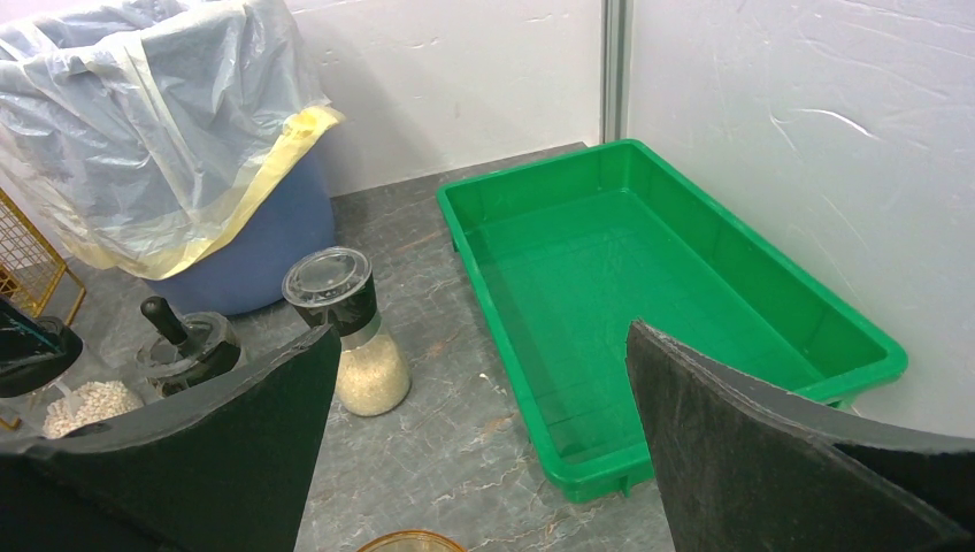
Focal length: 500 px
- Imagine arms parked at each side of the frame. Which arm, left or right, would need to stretch more to reach the jar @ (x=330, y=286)?
- Right.
- If air were blown at the jar from the outside inward toward the photo's middle, which way would the jar be pushed, left or right?
- Right.
